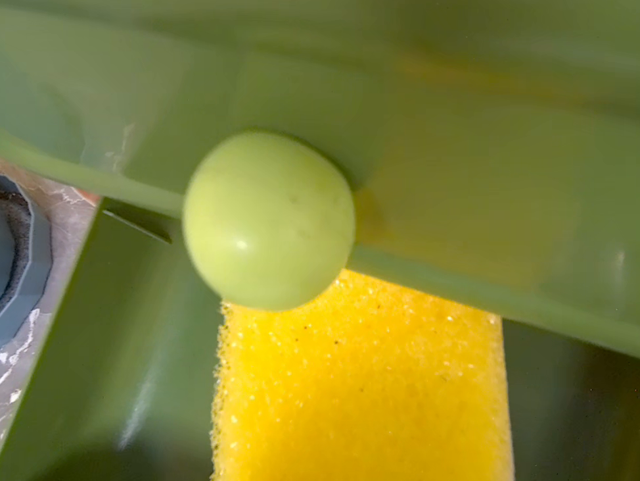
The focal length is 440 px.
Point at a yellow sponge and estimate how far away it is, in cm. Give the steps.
Position in the image: (361, 397)
Edge pixels: (214, 472), (511, 472)
Size in the image = 511 - 214 = 297 px
Physical size ≈ 5.7 cm
Distance = focal length · physical size / size in the image = 440 · 5.7 / 297 = 8.4 cm
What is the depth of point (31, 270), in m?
0.280
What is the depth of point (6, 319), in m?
0.275
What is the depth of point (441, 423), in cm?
8.4
